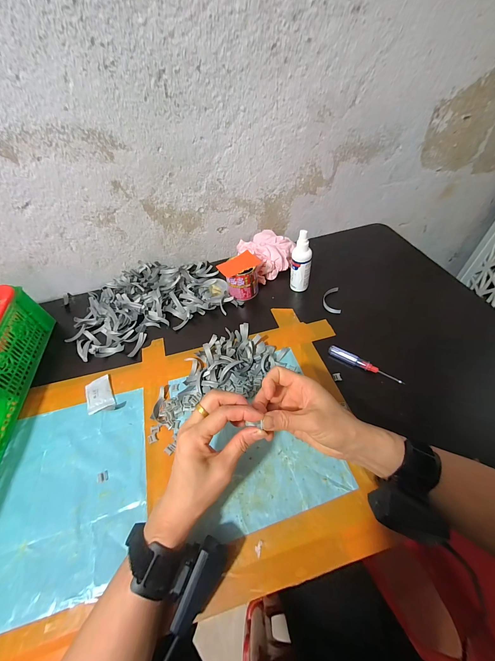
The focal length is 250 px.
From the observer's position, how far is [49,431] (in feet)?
1.281

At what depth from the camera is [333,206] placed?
632mm

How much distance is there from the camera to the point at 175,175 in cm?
49.1

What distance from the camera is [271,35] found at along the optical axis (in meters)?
0.390

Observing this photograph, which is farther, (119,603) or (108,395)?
(108,395)

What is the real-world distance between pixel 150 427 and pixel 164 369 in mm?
105

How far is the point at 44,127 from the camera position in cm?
39.7

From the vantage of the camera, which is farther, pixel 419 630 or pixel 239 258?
pixel 419 630

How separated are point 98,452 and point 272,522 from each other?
0.261 m

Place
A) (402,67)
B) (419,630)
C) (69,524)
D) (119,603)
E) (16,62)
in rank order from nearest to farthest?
1. (119,603)
2. (69,524)
3. (16,62)
4. (402,67)
5. (419,630)

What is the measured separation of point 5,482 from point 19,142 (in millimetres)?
511

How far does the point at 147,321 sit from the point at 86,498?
30.6 centimetres

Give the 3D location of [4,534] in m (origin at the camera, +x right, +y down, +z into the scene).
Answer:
(-0.300, 0.252, 0.311)

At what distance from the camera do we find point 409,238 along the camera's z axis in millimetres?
776

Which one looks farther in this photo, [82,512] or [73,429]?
[73,429]

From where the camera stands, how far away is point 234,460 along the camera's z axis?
0.843 ft

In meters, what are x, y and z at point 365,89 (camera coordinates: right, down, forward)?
(0.221, -0.448, 0.473)

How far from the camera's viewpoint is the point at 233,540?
11.47 inches

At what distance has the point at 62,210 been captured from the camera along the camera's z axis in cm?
48.3

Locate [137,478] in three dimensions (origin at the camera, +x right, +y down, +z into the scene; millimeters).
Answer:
(-149, 200, 340)

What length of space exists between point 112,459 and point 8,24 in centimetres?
58.1

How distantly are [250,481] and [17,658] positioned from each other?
274 millimetres

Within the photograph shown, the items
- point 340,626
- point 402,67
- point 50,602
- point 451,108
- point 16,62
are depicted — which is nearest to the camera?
point 50,602
